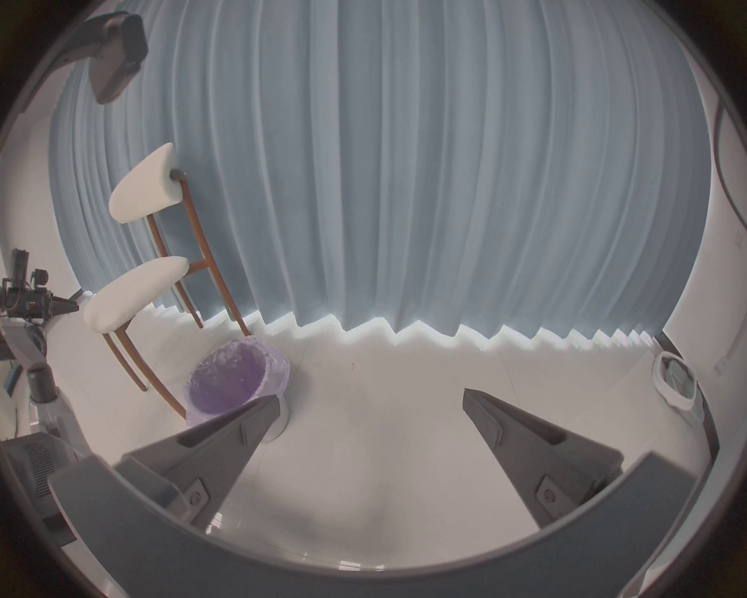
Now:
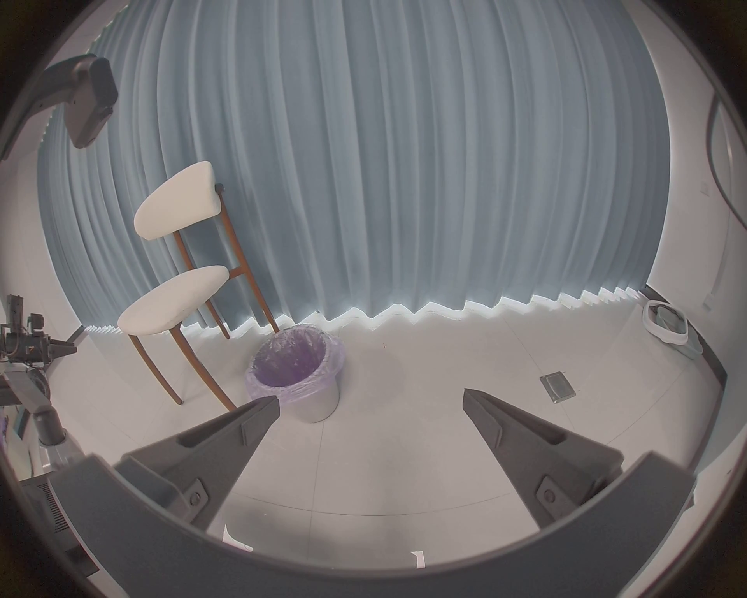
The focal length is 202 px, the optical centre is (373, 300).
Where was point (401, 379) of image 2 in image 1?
[361, 413]
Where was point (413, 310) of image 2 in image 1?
[396, 329]
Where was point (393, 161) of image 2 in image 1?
[386, 149]
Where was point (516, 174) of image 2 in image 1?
[544, 182]
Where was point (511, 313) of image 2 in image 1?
[510, 347]
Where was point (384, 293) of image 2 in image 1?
[364, 305]
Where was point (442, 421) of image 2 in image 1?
[394, 474]
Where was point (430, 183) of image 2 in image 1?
[430, 179]
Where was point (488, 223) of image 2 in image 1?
[499, 239]
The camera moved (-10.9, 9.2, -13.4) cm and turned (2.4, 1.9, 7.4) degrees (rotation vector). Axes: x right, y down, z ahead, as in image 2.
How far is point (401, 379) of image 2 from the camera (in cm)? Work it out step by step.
Match in image 1: (361, 413)
Lens distortion: too large to triangulate
Depth by eye ~ 68.9 cm
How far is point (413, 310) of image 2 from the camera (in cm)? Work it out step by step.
Match in image 1: (396, 329)
Lens distortion: small
Without the rotation = (396, 329) rotated by (-2.4, -1.9, -7.4) degrees = (393, 335)
Disparity in y = 335 - 310 = 25 px
Pixels from centre = 335 - 300 = 35 px
Depth = (focal length * move down - pixels from centre * move ahead) / disparity = (202 * 9.2 - 35 * (-13.4)) / 25 = (1858.4 - (-469)) / 25 = 2327.4 / 25 = 93.1 cm
